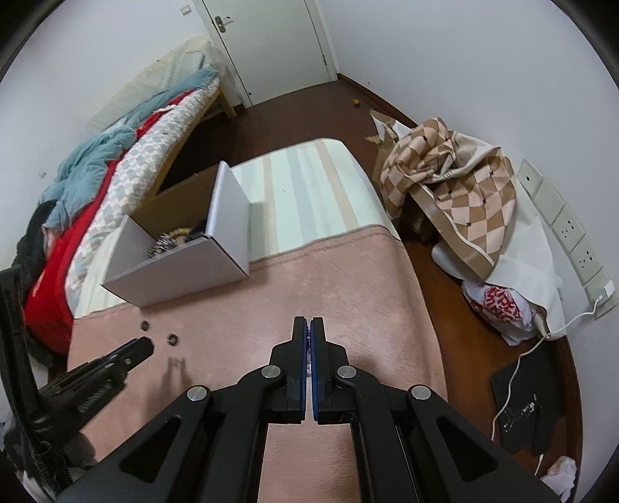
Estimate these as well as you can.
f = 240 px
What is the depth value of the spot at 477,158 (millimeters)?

445

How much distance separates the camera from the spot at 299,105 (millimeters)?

1578

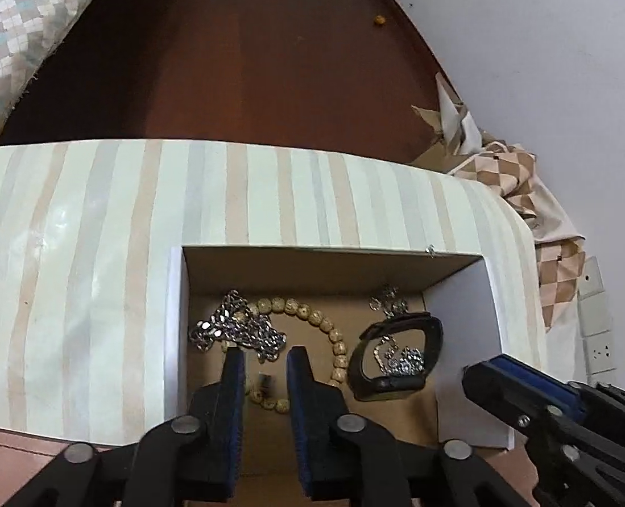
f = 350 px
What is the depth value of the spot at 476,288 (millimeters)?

204

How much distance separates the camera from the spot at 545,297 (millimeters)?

619

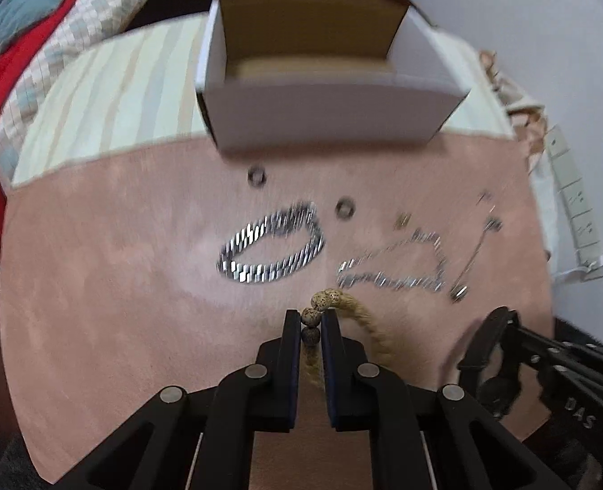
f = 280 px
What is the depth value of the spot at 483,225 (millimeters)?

200

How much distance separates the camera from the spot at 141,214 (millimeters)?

178

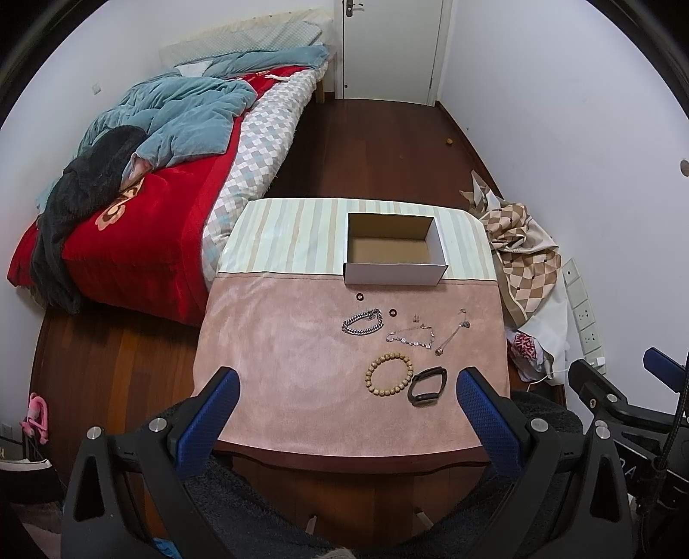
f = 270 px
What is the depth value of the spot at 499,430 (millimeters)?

70

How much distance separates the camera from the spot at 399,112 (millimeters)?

1823

